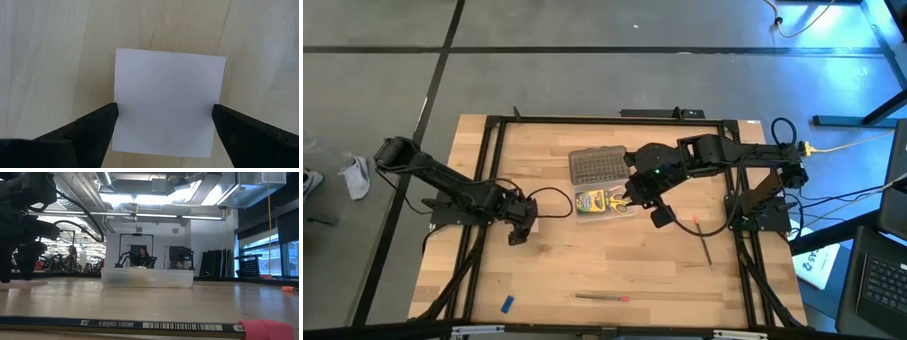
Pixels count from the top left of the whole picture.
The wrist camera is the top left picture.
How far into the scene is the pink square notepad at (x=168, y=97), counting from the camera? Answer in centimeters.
It's roughly 10.3 cm from the lens.
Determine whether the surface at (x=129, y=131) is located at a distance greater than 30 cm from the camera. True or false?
false
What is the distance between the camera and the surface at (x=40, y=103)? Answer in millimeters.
About 115 mm from the camera.
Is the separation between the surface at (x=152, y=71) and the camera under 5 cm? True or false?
false
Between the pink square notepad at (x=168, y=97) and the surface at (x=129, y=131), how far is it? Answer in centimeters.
About 3.7 cm apart.
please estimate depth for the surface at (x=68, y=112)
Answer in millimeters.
It's 117 mm away.
